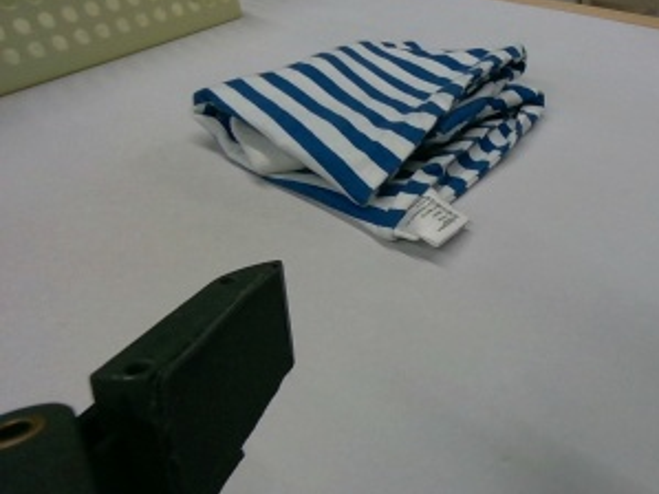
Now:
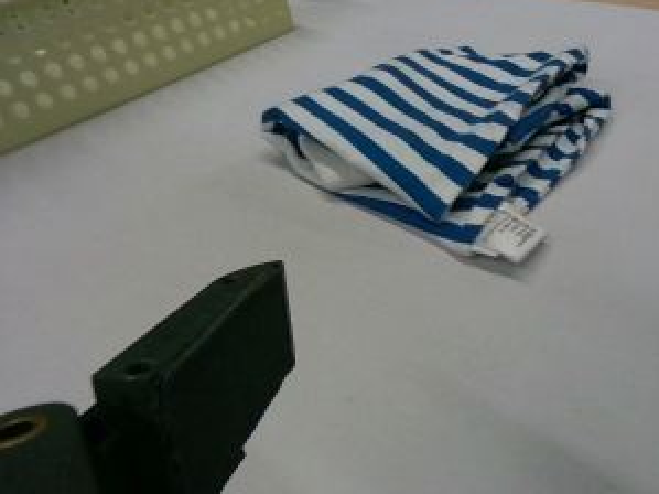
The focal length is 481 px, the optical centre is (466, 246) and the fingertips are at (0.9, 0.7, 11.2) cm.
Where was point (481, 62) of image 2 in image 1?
[421, 56]
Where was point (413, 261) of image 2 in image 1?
[336, 244]
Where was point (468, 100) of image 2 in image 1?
[404, 91]
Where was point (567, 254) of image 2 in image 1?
[491, 242]
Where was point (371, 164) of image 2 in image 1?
[300, 148]
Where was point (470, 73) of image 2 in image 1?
[410, 66]
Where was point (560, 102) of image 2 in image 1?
[495, 97]
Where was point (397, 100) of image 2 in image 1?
[333, 87]
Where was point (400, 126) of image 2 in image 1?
[332, 113]
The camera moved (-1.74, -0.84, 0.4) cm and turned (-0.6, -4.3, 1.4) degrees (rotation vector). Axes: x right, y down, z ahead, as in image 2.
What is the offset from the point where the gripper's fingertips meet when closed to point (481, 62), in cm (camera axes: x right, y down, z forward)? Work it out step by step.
Match in image 1: (421, 56)
Lens distortion: small
Without the rotation = (421, 56) rotated by (0.6, 4.3, -1.4) degrees = (452, 52)
Parallax in x = 452 - 481 = -29 px
Pixels from centre = 452 - 466 = -14 px
Depth = (focal length * move right - pixels from centre * move ahead) / parallax = (481 * (-1.74) - (-14) * 0.4) / (-29) = (-836.94 - (-5.6)) / (-29) = -831.34 / (-29) = 28.7 cm
Right of the camera = (x - centre x) * depth / focal length = (481 - 466) * 28.7 / 481 = 0.9 cm
Down from the camera = (y - centre y) * depth / focal length = (62 - 246) * 28.7 / 481 = -11.0 cm
From the fingertips = (right, down, depth) - fingertips = (0.9, -11.0, 28.7) - (0.9, 0.7, 11.2) = (0.0, -11.7, 17.5) cm
Between the fingers? no
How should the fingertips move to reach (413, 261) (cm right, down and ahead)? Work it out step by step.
Match in image 1: (336, 244)
Lens distortion: small
Without the rotation = (336, 244) rotated by (0.6, 4.3, -1.4) degrees = (374, 242)
Parallax in x = 374 - 413 = -39 px
Pixels from centre = 374 - 466 = -92 px
Depth = (focal length * move right - pixels from centre * move ahead) / parallax = (481 * (-1.74) - (-92) * 0.4) / (-39) = (-836.94 - (-36.8)) / (-39) = -800.14 / (-39) = 20.5 cm
Right of the camera = (x - centre x) * depth / focal length = (413 - 466) * 20.5 / 481 = -2.3 cm
Down from the camera = (y - centre y) * depth / focal length = (261 - 246) * 20.5 / 481 = 0.6 cm
From the fingertips = (right, down, depth) - fingertips = (-2.3, 0.6, 20.5) - (0.9, 0.7, 11.2) = (-3.2, -0.1, 9.3) cm
Between the fingers? no
